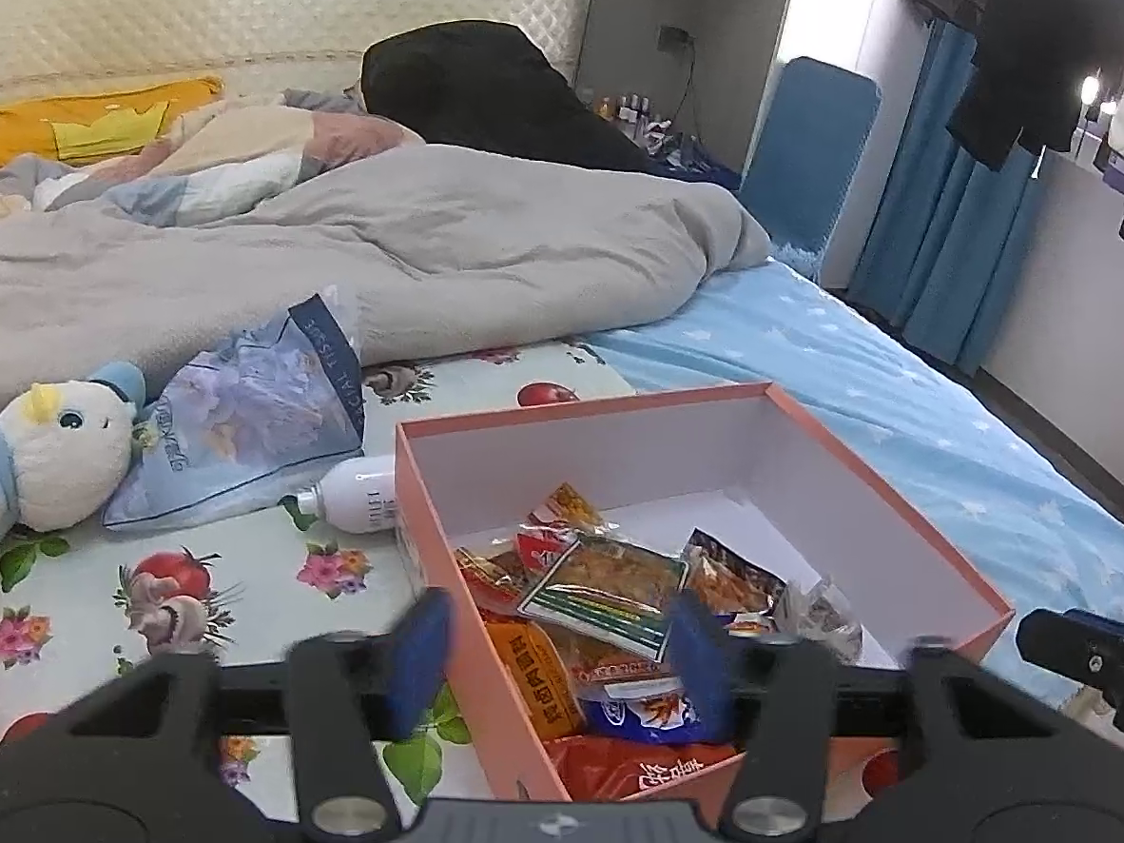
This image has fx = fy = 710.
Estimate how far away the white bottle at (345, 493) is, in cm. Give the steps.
Real size ≈ 5.4 cm
Edges: (343, 462), (349, 532)
Size in the image = √((349 - 343)² + (532 - 462)²) = 70 px
Distance = focal length · real size / size in the image = 710 · 5.4 / 70 = 54.8 cm
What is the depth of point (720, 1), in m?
1.918
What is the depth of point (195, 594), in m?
0.466
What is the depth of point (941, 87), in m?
2.039
